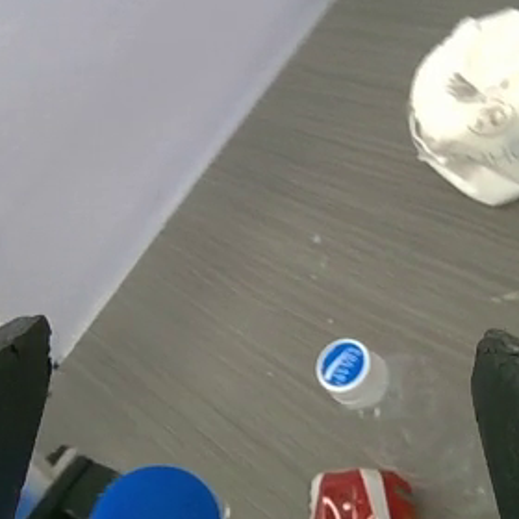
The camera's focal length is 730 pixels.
Question: If the blue cap near (158, 516) and the white cap near (351, 371) were packed into a tray keeping their left-to-right order from the photo, which end would the white cap near (351, 371) go in, left or right?
1) left
2) right
Answer: 2

Question: Which side of the image is free of the bottle near (421, 427), right or left?
1) right
2) left
Answer: 2

Question: After a vertical flip of this frame, where would the blue cap near (158, 516) appear: left or right?
1) right
2) left
Answer: 2

